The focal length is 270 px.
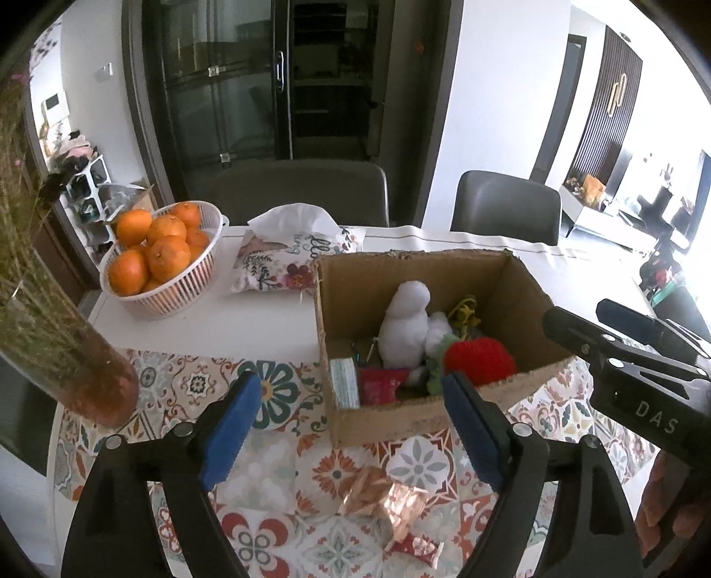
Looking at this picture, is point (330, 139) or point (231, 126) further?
point (330, 139)

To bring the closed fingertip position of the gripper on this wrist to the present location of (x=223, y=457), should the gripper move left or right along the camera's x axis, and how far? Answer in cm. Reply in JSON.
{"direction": "left", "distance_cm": 4.2}

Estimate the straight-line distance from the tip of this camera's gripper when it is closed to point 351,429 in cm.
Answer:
9.4

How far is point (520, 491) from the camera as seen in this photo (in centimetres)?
4.7

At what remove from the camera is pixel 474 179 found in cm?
53.9

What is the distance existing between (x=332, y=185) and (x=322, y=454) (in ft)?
1.513

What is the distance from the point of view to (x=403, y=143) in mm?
1333

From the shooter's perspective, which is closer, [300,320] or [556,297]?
[300,320]

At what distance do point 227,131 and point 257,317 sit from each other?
49.88 inches

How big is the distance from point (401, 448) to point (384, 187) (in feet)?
1.502

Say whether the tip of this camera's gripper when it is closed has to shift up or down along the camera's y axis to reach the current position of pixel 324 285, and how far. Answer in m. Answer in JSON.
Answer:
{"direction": "up", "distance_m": 0.052}

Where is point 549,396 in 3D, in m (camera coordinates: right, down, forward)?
(0.301, 0.144, 0.320)

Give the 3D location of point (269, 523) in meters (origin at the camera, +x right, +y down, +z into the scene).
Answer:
(-0.091, 0.242, 0.217)

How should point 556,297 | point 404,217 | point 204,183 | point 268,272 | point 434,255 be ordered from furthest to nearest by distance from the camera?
point 404,217 → point 204,183 → point 556,297 → point 268,272 → point 434,255

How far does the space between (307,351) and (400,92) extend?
1.402 metres

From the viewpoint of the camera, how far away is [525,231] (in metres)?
0.598

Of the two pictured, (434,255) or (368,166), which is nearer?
(434,255)

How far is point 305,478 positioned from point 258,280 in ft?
0.914

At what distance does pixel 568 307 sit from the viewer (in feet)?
1.431

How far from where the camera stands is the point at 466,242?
0.530 meters

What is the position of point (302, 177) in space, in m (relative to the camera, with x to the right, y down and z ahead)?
(-0.098, -0.246, 0.491)

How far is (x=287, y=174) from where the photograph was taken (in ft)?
1.595

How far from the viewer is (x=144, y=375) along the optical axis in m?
0.309

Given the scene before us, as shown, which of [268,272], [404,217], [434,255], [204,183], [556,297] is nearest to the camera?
[434,255]

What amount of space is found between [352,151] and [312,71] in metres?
1.146

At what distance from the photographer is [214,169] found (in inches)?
49.94

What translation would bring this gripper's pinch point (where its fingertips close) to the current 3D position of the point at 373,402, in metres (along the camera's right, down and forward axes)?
(0.023, 0.073, 0.152)
